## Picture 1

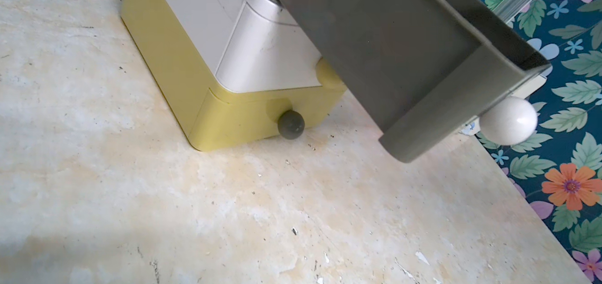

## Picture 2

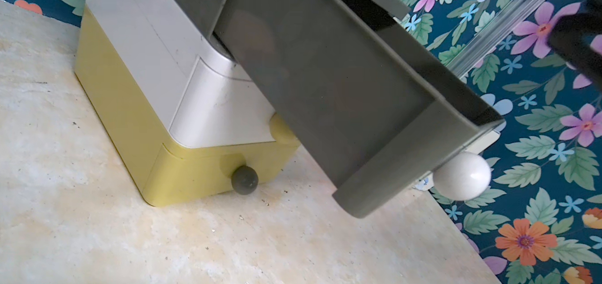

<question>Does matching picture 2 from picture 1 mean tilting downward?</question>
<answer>no</answer>
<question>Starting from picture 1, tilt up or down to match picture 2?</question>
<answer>up</answer>
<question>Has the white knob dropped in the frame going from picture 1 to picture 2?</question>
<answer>yes</answer>
